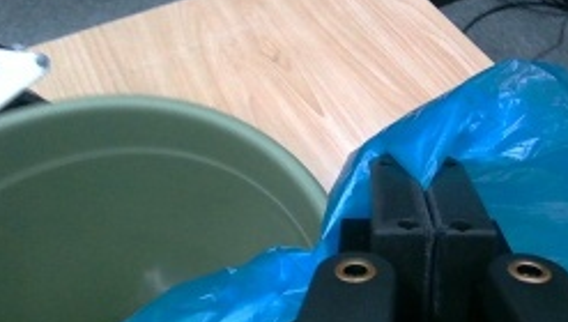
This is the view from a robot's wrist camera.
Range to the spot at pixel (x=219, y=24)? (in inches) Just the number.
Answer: 22.7
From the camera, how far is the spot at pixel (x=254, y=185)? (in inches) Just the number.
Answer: 9.6
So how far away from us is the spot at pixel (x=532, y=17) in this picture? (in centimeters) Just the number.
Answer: 143.7
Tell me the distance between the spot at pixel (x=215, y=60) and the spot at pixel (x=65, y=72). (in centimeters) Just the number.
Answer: 14.9
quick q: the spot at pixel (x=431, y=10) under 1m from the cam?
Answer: yep
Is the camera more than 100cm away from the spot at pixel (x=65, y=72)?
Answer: nope
